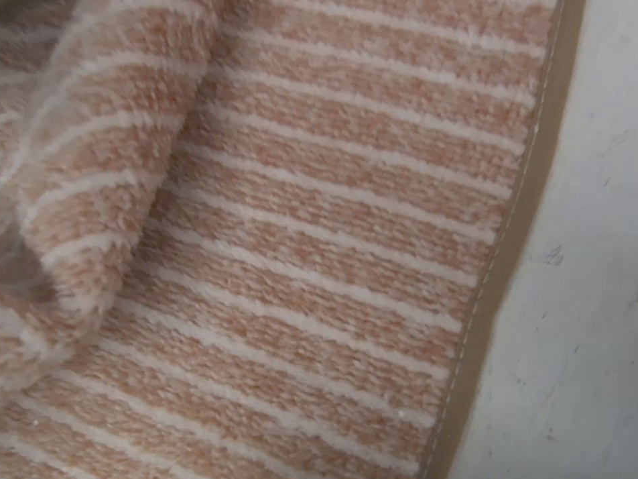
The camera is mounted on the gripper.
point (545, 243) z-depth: 149 mm
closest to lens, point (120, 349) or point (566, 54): Point (120, 349)
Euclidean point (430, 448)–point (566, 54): 119 mm
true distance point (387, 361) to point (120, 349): 83 mm
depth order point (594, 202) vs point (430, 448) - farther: Point (594, 202)
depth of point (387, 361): 137 mm
